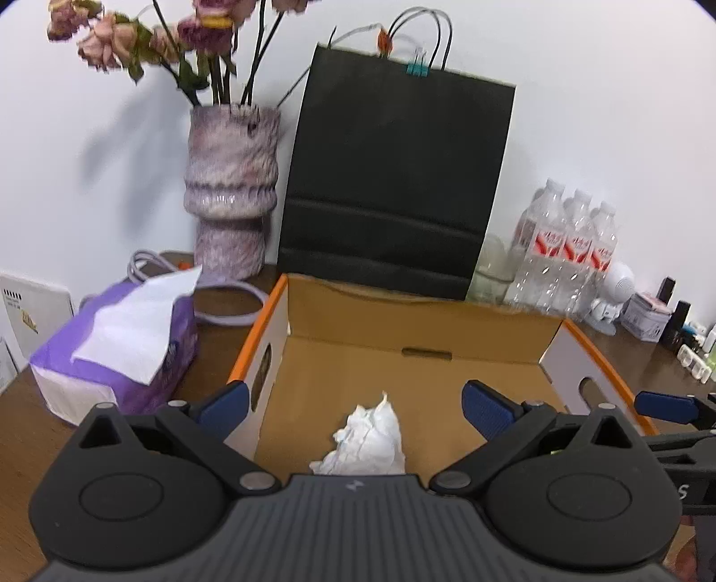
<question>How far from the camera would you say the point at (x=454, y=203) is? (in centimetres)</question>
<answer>approx. 38.2 cm</answer>
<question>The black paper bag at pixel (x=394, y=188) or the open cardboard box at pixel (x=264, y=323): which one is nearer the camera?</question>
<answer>the open cardboard box</answer>
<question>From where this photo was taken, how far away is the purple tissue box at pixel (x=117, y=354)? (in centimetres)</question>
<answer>approx. 17.9 cm</answer>
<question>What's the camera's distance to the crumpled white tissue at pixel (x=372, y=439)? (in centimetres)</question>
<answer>approx. 20.5 cm</answer>
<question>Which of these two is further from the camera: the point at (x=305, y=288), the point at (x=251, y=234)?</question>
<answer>the point at (x=251, y=234)</answer>
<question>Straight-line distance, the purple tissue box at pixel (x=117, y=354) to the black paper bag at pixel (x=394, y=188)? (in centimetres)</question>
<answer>approx. 33.4 cm</answer>
